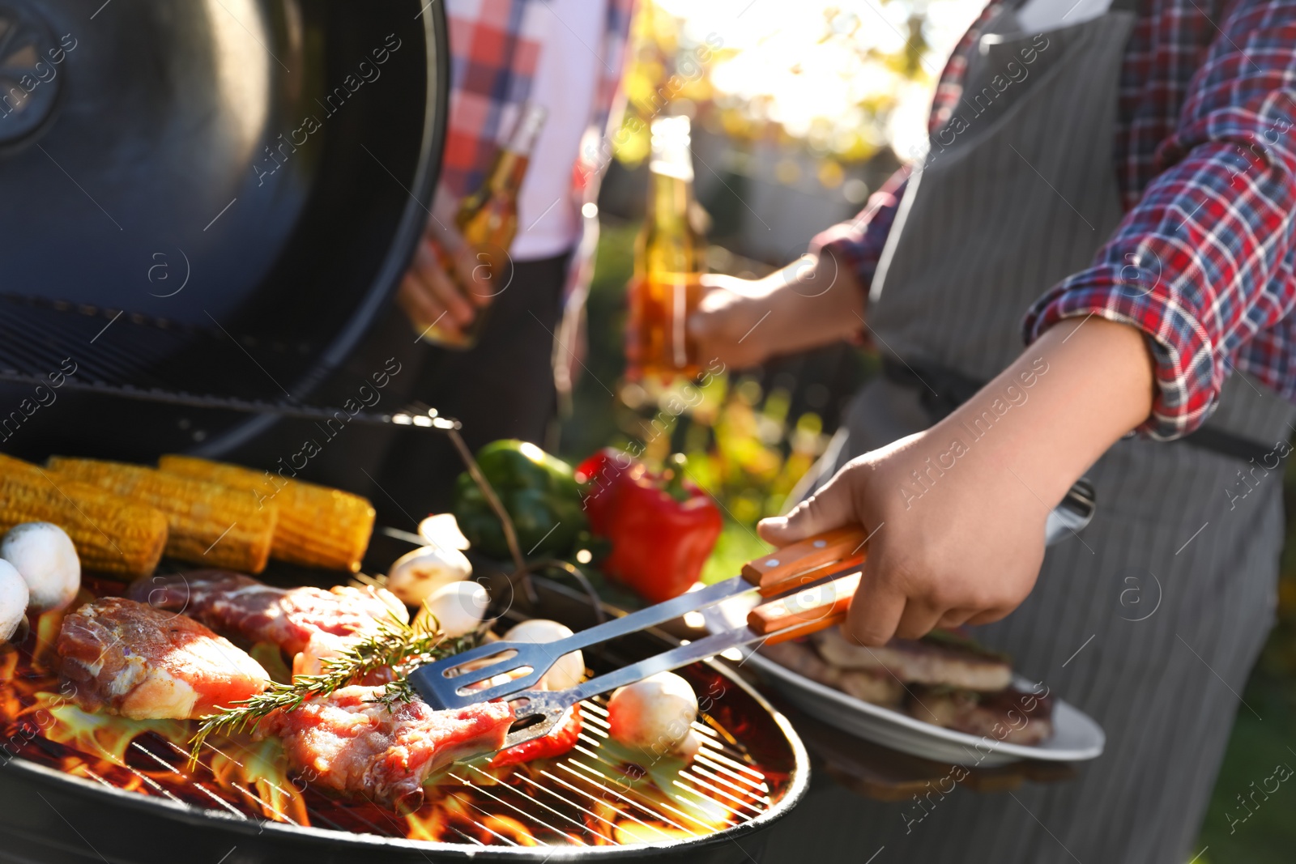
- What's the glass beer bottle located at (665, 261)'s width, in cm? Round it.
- The glass beer bottle located at (665, 261): about 6 cm.
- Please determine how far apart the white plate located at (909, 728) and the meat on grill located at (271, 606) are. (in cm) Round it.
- roughly 37 cm
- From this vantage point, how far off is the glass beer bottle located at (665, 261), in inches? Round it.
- About 50 in.
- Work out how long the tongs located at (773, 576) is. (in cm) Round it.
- Around 36 cm long.
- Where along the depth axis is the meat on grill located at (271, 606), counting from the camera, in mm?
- About 796 mm from the camera.
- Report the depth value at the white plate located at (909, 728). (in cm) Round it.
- That's 86 cm.
